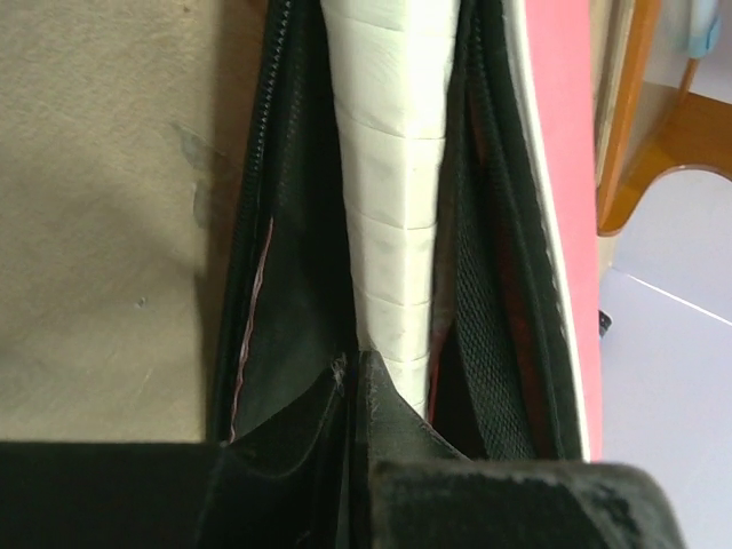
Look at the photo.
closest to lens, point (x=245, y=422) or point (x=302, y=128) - point (x=302, y=128)
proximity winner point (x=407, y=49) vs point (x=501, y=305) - point (x=407, y=49)
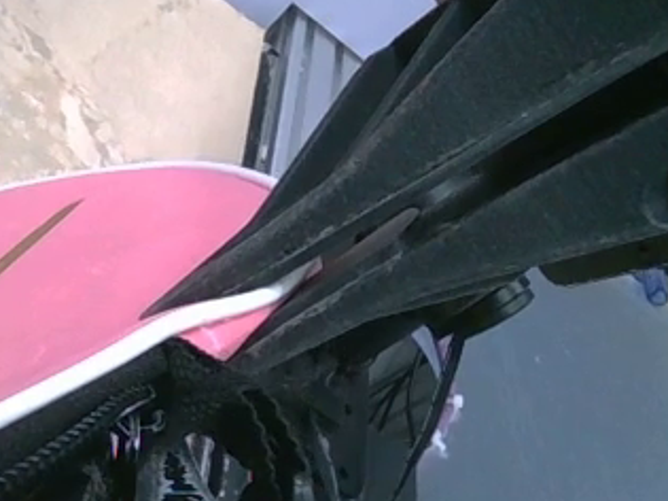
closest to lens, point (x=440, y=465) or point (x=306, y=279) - point (x=306, y=279)
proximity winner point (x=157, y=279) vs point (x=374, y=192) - point (x=374, y=192)
